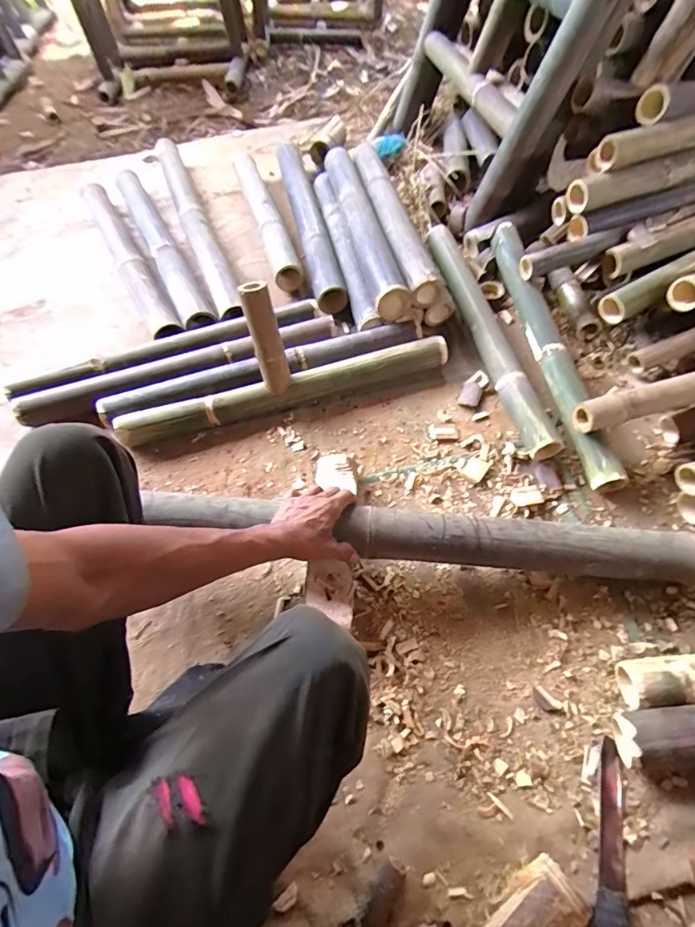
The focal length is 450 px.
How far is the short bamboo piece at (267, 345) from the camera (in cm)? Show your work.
Opposite edges: (250, 282), (281, 394)
Physical span ≈ 21.7 cm
Apparent span = √((281 − 250)² + (394 − 282)²) = 116 px
Distance = focal length × physical span ÷ apparent span = 450 × 21.7 ÷ 116 = 84.2 cm
